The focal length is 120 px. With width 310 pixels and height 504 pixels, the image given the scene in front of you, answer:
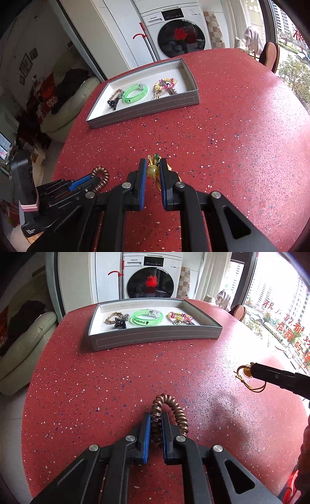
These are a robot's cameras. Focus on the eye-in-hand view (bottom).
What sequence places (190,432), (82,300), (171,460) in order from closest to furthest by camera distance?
(171,460) < (190,432) < (82,300)

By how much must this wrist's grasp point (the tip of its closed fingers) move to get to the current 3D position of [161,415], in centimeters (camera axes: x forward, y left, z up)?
(-1.3, -0.5, 0.4)

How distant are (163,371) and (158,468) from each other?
0.436 feet

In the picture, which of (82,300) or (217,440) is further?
(82,300)

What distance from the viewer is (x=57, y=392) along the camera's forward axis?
143 millimetres

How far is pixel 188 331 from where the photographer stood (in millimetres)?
220

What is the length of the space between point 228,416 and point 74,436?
209 mm

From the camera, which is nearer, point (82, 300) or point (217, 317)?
point (217, 317)

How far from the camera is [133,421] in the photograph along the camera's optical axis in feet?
0.436

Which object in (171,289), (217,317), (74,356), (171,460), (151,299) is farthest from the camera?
(171,289)

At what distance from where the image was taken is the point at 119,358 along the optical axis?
0.188 metres

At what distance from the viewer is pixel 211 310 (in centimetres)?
41.4

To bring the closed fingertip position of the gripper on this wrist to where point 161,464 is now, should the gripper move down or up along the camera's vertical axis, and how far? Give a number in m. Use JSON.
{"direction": "down", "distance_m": 0.050}

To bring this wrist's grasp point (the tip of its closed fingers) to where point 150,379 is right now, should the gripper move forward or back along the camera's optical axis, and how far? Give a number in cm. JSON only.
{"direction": "forward", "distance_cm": 3.9}

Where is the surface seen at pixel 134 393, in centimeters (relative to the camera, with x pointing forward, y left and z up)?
(15.5, 2.8, -1.1)

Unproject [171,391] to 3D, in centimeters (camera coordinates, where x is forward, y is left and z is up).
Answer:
(16.1, -2.1, -0.9)

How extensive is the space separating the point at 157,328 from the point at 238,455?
0.238 meters

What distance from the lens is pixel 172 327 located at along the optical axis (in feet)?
0.662

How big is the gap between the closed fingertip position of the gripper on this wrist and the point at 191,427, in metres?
0.046

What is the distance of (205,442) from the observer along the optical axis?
12.3 cm

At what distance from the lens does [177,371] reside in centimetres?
18.2

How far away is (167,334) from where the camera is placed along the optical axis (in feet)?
0.694

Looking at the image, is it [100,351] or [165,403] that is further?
[100,351]

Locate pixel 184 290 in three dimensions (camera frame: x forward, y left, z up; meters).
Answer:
(1.060, -0.334, 1.122)

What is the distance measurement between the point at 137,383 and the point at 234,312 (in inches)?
38.01

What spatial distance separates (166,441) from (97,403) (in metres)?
0.106

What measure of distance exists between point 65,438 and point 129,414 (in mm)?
94
